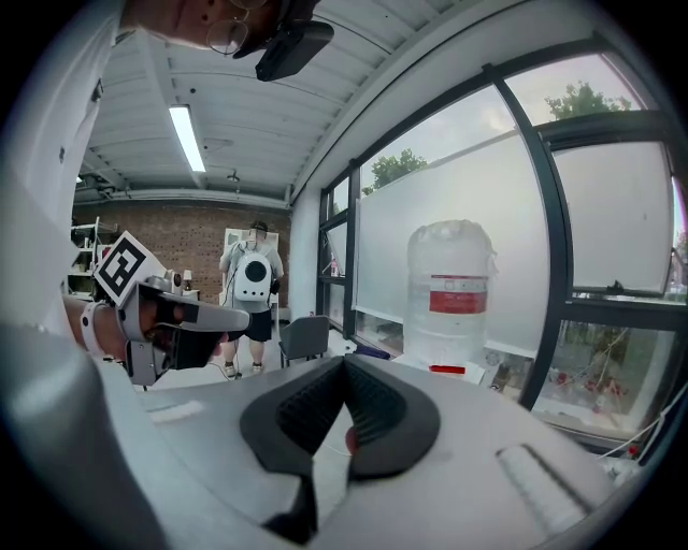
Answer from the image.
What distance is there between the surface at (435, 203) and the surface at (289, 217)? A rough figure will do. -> 3.0 m
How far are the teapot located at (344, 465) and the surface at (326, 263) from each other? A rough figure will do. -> Not in this picture
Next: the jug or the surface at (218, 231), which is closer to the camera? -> The jug
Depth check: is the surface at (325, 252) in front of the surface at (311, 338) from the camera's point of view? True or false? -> False
